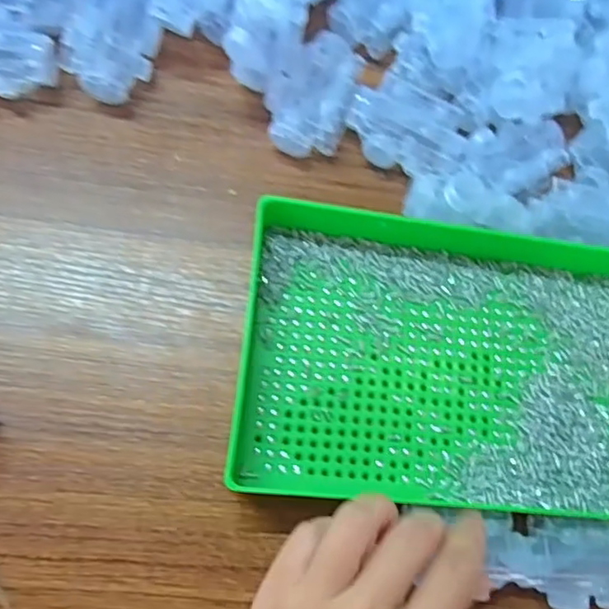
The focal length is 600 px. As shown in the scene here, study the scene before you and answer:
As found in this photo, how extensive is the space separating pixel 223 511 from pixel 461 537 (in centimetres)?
12.1

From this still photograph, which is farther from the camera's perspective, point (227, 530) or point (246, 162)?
point (246, 162)

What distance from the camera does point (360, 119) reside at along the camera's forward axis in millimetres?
361

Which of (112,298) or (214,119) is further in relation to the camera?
(214,119)

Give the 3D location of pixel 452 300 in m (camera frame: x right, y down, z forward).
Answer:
(0.083, -0.002, 0.333)

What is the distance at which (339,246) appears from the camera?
33.6cm

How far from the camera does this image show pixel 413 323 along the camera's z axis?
1.073ft

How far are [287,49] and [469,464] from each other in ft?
0.83

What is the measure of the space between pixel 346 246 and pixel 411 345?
0.07 m

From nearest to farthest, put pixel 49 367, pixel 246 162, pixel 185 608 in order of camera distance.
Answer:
pixel 185 608, pixel 49 367, pixel 246 162

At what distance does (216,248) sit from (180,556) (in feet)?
0.54

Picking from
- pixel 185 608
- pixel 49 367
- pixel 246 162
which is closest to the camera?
pixel 185 608

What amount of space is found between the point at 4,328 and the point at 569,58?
346mm

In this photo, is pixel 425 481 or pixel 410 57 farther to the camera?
pixel 410 57

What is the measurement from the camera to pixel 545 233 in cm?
34.5

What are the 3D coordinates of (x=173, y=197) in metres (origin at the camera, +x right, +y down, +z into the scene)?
(-0.072, -0.058, 0.352)

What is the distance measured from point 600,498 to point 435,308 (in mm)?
136

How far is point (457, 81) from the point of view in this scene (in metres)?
0.37

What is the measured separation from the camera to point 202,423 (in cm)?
31.2

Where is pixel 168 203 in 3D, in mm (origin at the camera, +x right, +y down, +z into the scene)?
(-74, -54, 351)

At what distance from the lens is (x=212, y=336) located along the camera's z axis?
327 millimetres

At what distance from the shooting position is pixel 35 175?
35.1cm

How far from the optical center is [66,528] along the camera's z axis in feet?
0.95
